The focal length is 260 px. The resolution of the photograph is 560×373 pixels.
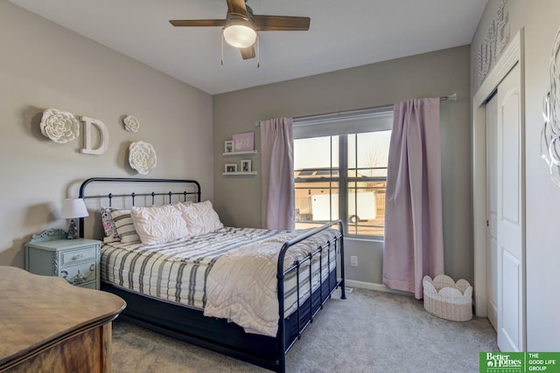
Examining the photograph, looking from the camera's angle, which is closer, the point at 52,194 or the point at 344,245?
the point at 52,194

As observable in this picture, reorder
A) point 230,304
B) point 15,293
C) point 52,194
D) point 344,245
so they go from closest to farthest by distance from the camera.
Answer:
1. point 15,293
2. point 230,304
3. point 52,194
4. point 344,245

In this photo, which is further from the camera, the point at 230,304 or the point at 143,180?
the point at 143,180

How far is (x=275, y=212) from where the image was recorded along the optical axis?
137 inches

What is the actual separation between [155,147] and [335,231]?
7.77 feet

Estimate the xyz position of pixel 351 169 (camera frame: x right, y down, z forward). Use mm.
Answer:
(897, -209, 3322)

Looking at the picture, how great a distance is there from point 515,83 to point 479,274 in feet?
5.75

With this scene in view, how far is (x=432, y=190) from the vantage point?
271 centimetres

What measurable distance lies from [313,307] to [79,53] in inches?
125

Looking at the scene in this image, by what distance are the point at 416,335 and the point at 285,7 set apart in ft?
9.50

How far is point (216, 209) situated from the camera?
4.10 meters

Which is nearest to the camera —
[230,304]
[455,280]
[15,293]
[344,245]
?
[15,293]

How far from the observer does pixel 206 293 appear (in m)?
1.79

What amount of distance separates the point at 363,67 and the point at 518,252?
2.41m

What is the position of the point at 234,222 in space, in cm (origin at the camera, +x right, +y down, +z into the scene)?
(-69, 54, 397)

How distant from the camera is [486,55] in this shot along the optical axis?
214 cm

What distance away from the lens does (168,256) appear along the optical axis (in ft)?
6.82

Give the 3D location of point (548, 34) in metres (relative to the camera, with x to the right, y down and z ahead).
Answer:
(1.24, -0.71, 1.22)

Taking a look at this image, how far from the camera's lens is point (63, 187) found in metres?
2.39

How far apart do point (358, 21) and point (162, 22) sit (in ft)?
5.67

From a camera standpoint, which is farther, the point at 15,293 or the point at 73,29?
the point at 73,29

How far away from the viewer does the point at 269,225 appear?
11.5ft

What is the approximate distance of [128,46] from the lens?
8.96ft
